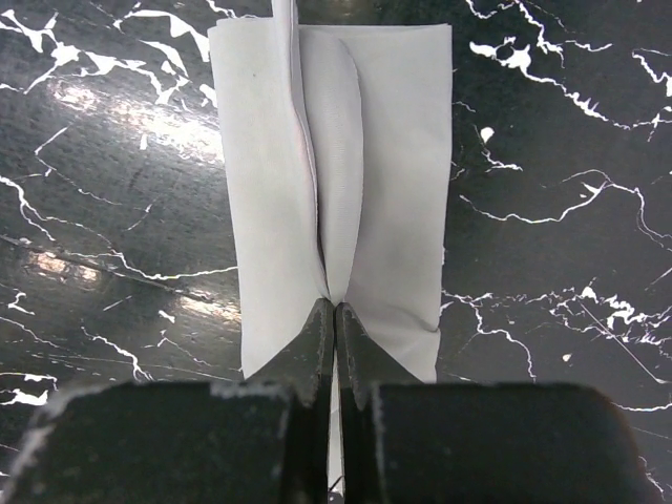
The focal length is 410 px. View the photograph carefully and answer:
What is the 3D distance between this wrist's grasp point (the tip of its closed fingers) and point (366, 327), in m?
0.045

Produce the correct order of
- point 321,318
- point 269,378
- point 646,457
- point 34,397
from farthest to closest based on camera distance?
1. point 646,457
2. point 34,397
3. point 321,318
4. point 269,378

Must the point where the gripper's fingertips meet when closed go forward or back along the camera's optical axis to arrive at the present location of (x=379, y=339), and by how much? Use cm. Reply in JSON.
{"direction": "forward", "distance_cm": 4.4}

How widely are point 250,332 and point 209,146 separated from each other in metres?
0.084

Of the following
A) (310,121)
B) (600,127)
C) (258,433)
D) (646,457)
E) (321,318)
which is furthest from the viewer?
(646,457)

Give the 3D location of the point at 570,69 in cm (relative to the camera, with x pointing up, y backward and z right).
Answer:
(7.7, -16.8, 9.5)

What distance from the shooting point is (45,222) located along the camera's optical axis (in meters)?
0.171

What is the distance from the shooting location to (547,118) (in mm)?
173

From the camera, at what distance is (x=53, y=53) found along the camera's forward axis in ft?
0.497

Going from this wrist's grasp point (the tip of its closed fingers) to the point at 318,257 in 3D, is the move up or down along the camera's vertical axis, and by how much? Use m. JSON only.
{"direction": "up", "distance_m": 0.019}

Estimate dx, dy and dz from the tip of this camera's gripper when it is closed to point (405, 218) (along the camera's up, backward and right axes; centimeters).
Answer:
(3.5, -2.7, 3.0)

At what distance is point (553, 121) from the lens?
0.174 metres

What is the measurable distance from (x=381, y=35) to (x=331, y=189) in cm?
6.3

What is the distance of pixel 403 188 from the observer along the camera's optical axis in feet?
0.565

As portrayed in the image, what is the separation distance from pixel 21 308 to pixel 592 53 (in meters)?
0.269

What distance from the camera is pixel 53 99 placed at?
0.513 feet

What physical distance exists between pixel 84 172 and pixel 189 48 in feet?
0.216

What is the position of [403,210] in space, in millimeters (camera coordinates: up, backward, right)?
(20, -175, 27)

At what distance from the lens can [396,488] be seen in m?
0.029

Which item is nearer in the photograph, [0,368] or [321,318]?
[321,318]

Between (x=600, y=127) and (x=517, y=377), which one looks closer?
(x=600, y=127)

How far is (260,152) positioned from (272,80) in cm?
2.7

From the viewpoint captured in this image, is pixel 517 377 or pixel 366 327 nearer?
pixel 366 327

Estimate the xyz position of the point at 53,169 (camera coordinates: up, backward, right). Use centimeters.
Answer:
(3.5, -16.5, -11.6)

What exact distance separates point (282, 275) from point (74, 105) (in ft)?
0.344

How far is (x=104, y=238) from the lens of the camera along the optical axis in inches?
6.90

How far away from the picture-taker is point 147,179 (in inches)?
6.64
